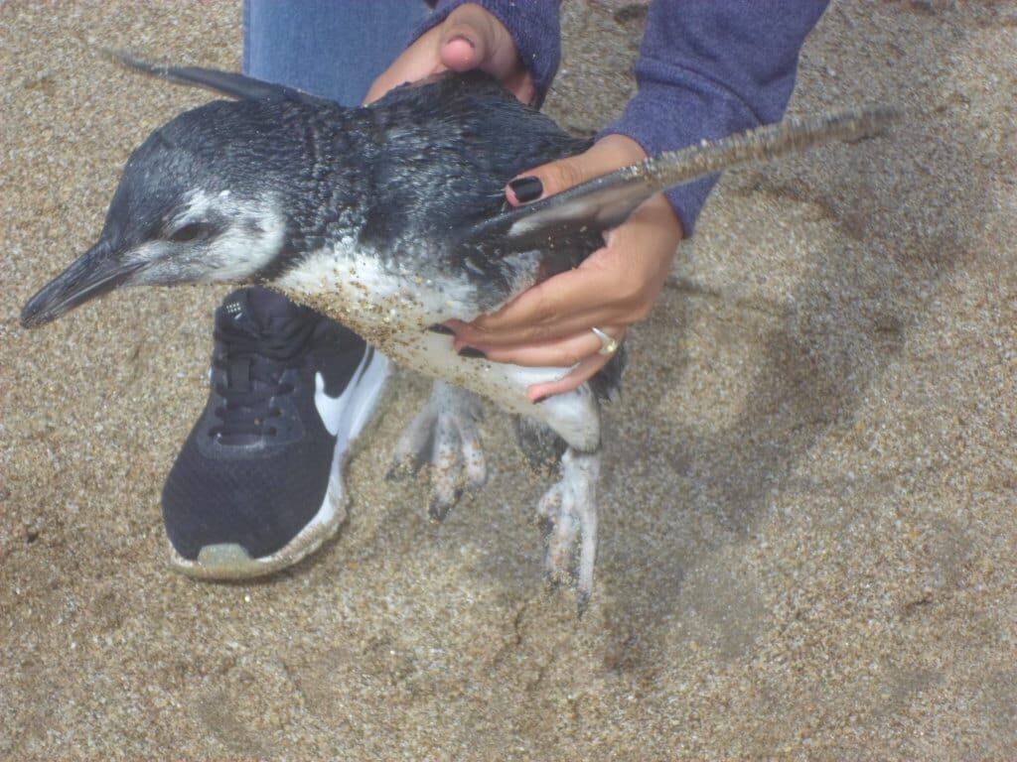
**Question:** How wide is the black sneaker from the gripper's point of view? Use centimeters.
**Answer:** 8.9 centimeters

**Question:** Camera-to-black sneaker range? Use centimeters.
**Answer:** 84.2 centimeters

